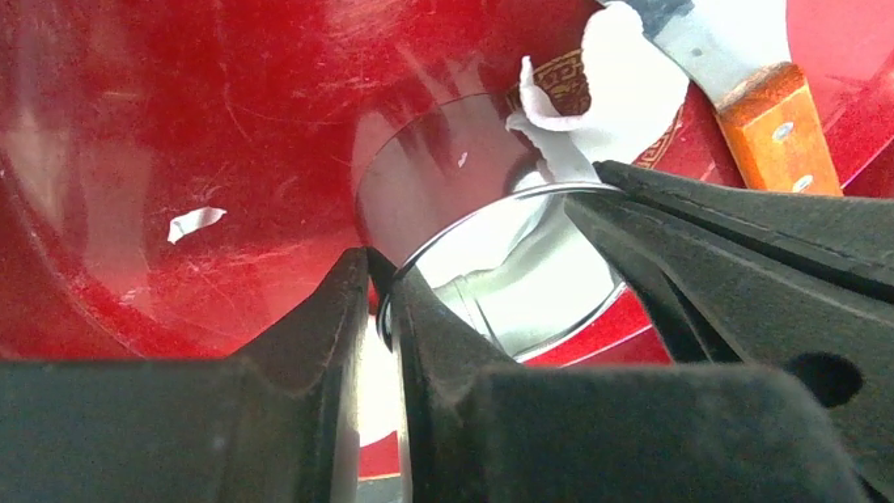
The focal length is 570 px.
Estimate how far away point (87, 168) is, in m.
0.120
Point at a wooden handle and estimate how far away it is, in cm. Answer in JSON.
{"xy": [776, 130], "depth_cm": 15.6}
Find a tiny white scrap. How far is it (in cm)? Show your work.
Location: (194, 220)
Edges: (168, 234), (217, 208)
Size in the image = √((217 − 168)² + (234 − 208)²) = 55 px
True size ≈ 1.4 cm
Depth = focal length × true size ÷ size in the image = 570 × 1.4 ÷ 55 = 14.5 cm
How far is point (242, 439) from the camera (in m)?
0.034
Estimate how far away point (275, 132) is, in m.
0.128
